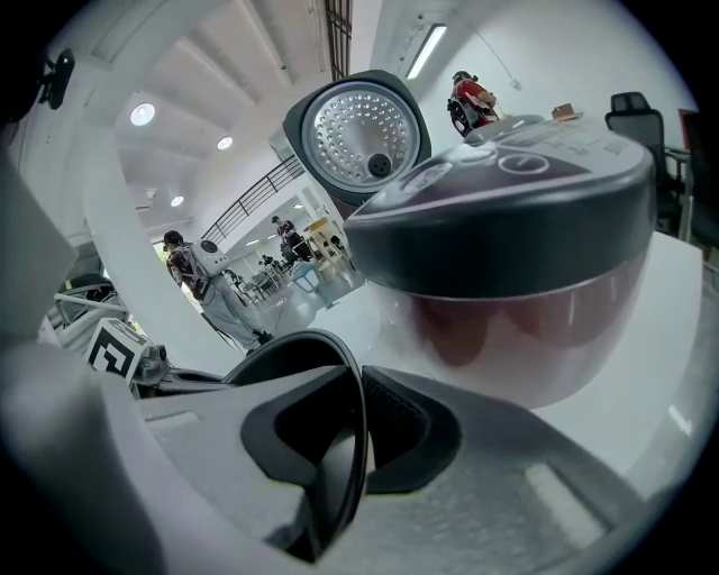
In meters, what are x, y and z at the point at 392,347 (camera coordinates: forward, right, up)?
(0.279, 0.063, -0.113)

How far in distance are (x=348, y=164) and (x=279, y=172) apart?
621.8 centimetres

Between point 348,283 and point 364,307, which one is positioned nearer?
point 364,307

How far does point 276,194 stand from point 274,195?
87 mm

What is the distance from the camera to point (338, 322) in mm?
453

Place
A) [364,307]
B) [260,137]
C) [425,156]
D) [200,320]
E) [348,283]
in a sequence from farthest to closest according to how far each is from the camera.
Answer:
[260,137] → [348,283] → [200,320] → [364,307] → [425,156]

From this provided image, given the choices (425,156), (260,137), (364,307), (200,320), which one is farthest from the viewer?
(260,137)

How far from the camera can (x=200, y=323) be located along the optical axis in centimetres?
73.6

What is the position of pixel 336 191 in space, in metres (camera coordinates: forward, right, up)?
(0.312, -0.039, 0.180)

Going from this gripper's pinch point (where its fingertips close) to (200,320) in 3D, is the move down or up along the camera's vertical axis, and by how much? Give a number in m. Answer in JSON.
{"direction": "down", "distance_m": 0.163}

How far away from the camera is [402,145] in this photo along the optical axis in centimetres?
28.9

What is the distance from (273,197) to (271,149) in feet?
5.48

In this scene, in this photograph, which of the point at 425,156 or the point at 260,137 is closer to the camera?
the point at 425,156

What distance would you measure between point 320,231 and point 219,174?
17.800 ft

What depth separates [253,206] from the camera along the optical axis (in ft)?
16.57

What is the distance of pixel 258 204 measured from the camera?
5022 millimetres

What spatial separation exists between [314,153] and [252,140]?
6.73 m

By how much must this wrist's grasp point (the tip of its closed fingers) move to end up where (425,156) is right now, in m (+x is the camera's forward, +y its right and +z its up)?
(0.183, 0.149, 0.313)

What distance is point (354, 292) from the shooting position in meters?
0.56

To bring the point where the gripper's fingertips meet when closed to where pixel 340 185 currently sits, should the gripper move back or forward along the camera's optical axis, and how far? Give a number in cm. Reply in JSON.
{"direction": "forward", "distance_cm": 20.5}

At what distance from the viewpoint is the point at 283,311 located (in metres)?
2.76

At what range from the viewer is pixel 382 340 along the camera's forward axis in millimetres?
307

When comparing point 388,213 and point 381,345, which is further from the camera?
point 381,345

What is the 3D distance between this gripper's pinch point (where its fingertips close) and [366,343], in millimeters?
233

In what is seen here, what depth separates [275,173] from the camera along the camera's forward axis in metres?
4.82

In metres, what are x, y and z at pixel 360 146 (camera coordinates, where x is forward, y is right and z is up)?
(0.286, 0.007, 0.272)
